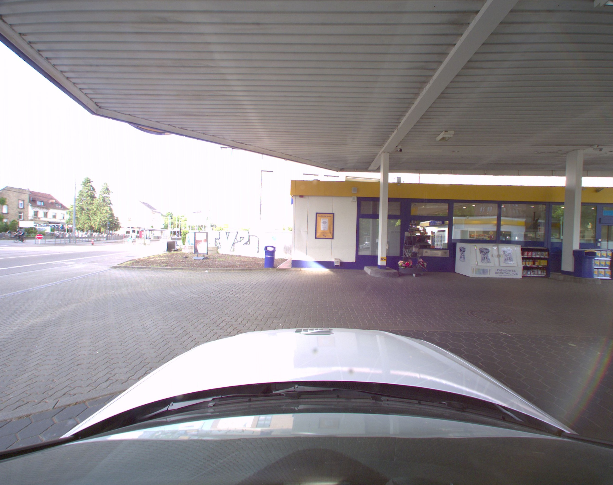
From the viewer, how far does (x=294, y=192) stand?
928 centimetres

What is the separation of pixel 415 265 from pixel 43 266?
18.3m

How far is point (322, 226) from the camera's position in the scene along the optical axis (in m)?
9.33

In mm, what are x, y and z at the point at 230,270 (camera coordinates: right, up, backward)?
(-3329, -1215, -9504)

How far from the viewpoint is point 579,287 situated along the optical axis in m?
6.92

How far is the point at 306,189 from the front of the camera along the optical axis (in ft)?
30.5

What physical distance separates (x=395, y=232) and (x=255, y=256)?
32.5 ft

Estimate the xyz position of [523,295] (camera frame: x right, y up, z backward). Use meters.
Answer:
(5.59, -1.41, -6.02)

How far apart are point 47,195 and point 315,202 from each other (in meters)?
102

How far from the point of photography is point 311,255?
9.38 meters

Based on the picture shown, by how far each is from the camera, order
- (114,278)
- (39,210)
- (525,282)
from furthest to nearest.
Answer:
(39,210) → (114,278) → (525,282)

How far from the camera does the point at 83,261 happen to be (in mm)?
14387

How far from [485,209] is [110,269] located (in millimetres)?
18668

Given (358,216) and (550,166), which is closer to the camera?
(358,216)

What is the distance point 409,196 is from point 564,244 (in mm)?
5734

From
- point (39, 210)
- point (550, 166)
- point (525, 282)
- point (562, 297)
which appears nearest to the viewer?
point (562, 297)

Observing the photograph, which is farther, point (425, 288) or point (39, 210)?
point (39, 210)

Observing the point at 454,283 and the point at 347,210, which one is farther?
the point at 347,210

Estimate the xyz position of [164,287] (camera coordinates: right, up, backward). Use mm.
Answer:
(-4472, -1395, -7033)

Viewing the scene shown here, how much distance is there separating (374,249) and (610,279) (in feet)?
27.9

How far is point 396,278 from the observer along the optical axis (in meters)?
7.62

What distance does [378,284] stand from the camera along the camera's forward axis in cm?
702

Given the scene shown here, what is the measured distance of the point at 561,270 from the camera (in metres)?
8.49
